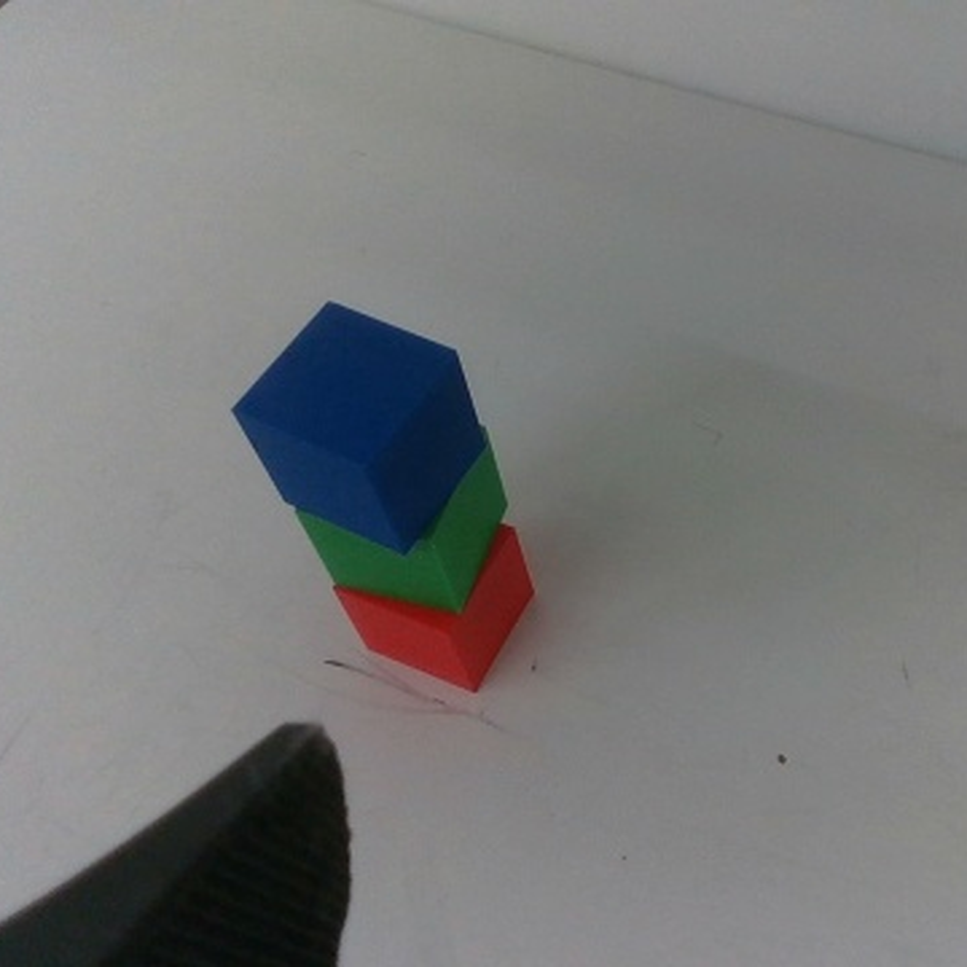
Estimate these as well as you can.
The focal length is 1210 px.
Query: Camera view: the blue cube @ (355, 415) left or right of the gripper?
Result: left
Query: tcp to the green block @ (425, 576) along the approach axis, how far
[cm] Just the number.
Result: 28.2
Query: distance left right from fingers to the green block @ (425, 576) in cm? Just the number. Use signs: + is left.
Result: 8.3
